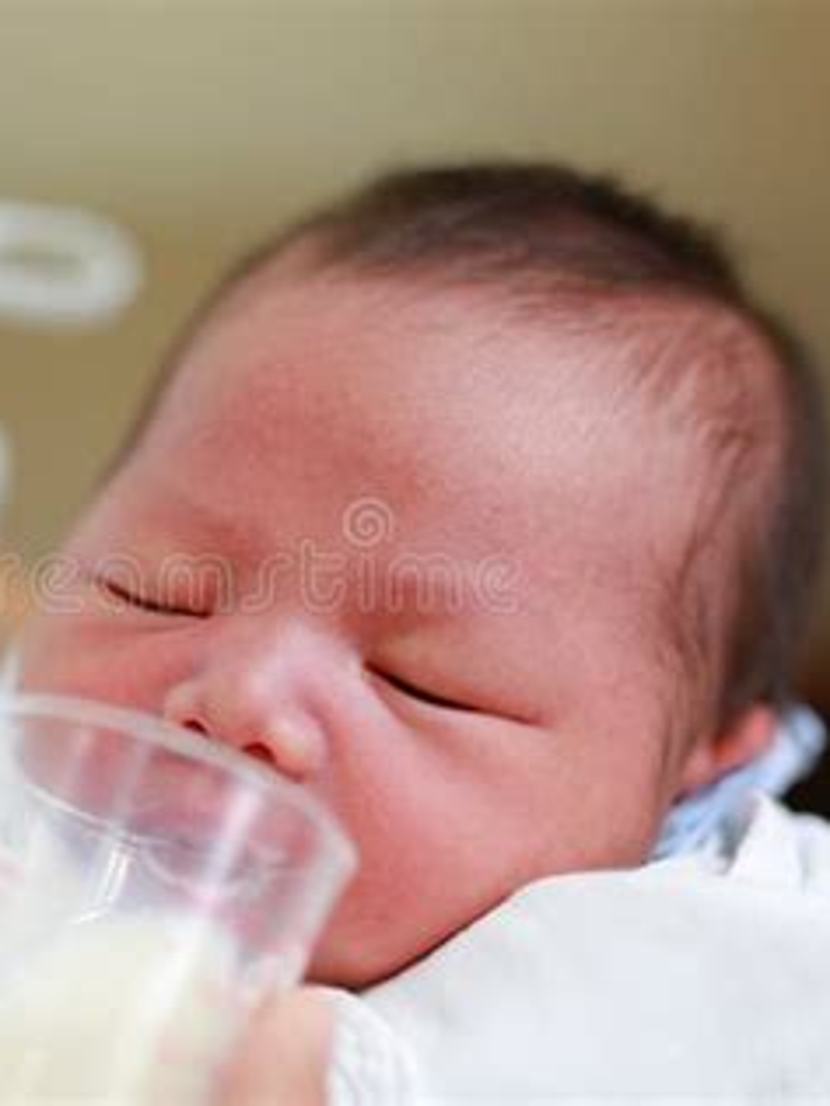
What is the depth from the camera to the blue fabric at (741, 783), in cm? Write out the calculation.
Opposite edges: (655, 859), (820, 717)
Actual span across the view ≈ 3.7 cm
Apparent span = √((820 - 655)² + (859 - 717)²) = 218 px
Focal length ≈ 2020 px
Depth = focal length · actual span / apparent span = 2020 · 3.7 / 218 = 34.3 cm
